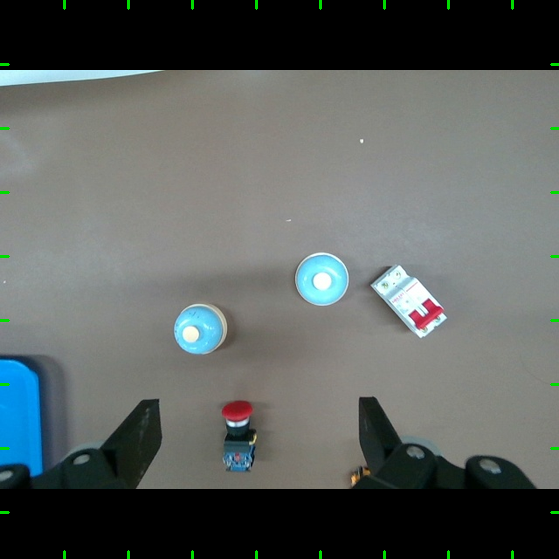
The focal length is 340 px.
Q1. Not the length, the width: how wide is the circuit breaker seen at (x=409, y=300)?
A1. Around 1.5 inches across.

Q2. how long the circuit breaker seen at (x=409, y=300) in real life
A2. I make the circuit breaker seen at (x=409, y=300) about 3.1 inches.

